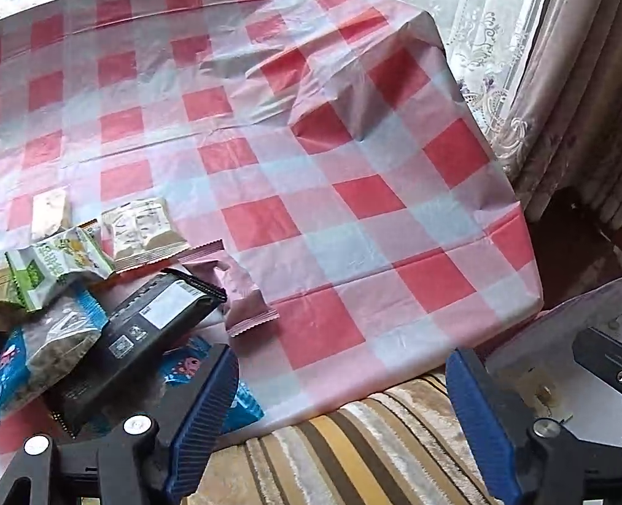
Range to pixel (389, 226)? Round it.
Roughly 34cm
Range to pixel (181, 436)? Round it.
Roughly 7cm
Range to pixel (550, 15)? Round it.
Roughly 79cm
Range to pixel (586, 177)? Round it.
Roughly 136cm
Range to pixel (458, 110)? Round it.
Roughly 35cm
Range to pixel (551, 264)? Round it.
Roughly 131cm
